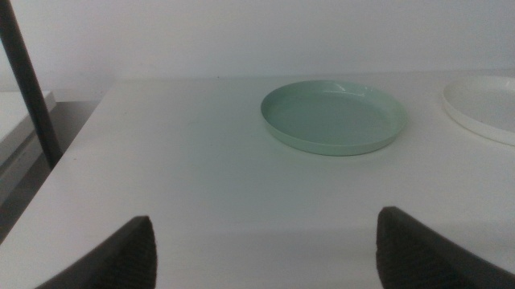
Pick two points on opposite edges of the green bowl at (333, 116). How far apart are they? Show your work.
True span ~ 18.4 cm
Edges: (264, 118), (406, 118)
Apparent span = 406 - 264 = 142 px
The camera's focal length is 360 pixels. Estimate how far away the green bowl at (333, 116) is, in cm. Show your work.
Distance = focal length * true span / apparent span = 360 * 18.4 / 142 = 46.6 cm
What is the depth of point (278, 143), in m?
0.450
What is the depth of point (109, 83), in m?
0.628
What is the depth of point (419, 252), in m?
0.092
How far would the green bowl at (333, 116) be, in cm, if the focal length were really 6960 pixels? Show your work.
Distance = focal length * true span / apparent span = 6960 * 18.4 / 142 = 901.9 cm
